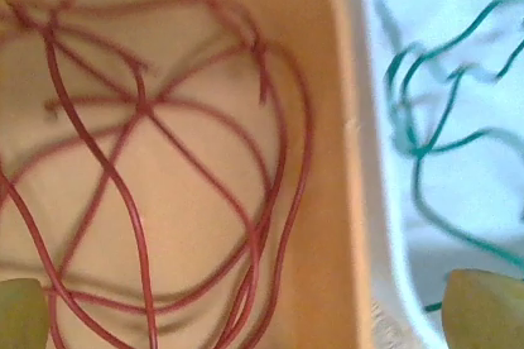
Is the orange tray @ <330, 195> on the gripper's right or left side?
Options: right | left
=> right
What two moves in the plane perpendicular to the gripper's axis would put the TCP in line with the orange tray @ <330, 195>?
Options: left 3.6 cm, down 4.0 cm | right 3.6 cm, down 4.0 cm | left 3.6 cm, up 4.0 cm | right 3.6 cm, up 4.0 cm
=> right 3.6 cm, down 4.0 cm
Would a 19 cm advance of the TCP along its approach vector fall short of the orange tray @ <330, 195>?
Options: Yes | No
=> No
